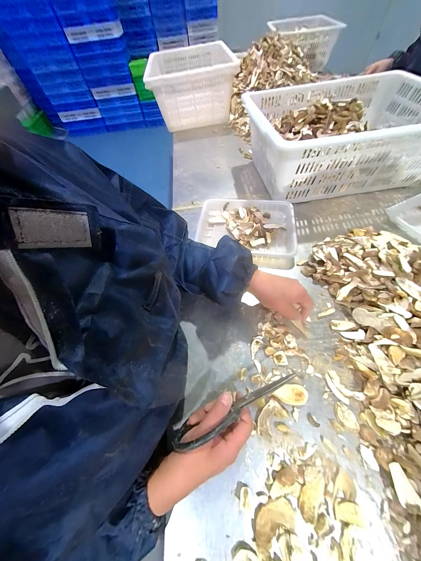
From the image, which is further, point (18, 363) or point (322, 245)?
point (322, 245)

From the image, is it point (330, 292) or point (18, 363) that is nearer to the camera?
point (18, 363)

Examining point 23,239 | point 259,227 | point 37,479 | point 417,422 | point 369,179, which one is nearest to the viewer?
point 23,239

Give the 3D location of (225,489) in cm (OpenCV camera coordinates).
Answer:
(2.3, 30.8, 27.2)

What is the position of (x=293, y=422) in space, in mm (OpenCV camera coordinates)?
(137, 236, 305)

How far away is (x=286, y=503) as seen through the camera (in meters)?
0.256

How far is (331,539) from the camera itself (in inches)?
9.43

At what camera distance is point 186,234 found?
14.83 inches

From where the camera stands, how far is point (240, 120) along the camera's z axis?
87.2 cm

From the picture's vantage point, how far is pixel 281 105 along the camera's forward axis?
0.762m

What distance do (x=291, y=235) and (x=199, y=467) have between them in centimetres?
48.4

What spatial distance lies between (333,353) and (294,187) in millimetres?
437

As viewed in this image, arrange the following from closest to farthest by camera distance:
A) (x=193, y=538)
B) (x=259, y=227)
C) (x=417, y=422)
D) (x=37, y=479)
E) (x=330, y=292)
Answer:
1. (x=37, y=479)
2. (x=193, y=538)
3. (x=417, y=422)
4. (x=330, y=292)
5. (x=259, y=227)

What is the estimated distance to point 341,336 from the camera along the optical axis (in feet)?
1.210

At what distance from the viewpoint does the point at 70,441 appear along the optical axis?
0.153m

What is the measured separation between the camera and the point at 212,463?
0.770ft

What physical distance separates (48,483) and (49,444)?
0.094 feet

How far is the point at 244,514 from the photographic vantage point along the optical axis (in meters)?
0.256

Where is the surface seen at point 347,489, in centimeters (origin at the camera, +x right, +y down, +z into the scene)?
(19.4, 29.6, 26.1)

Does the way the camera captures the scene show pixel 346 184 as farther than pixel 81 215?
Yes

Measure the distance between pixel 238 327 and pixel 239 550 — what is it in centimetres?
29.2

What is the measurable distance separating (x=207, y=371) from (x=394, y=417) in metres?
0.302

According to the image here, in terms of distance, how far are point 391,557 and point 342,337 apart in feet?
0.894
